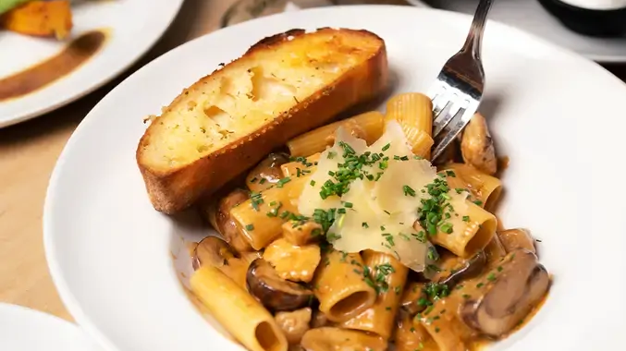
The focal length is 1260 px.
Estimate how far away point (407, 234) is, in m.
0.523
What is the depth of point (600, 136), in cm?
55.5
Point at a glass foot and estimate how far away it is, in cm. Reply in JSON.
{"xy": [284, 1], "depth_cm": 68.6}
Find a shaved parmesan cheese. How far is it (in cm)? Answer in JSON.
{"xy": [373, 195], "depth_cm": 52.3}
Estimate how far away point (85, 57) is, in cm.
63.0
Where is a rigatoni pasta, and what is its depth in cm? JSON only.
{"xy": [385, 260], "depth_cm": 51.9}
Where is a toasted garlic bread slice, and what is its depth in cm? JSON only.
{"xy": [255, 110], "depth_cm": 56.7}
